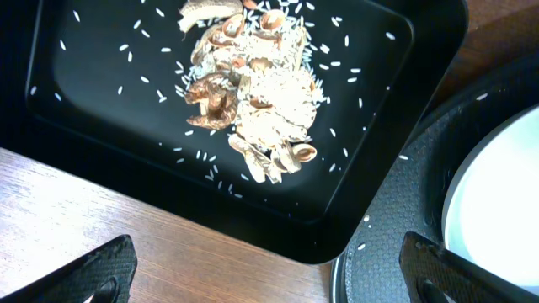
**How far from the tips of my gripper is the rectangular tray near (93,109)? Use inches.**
7.4

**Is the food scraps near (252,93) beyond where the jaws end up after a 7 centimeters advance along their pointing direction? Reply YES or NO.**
YES.

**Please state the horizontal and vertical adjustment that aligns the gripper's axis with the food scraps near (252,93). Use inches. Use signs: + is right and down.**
[-0.4, -1.1]

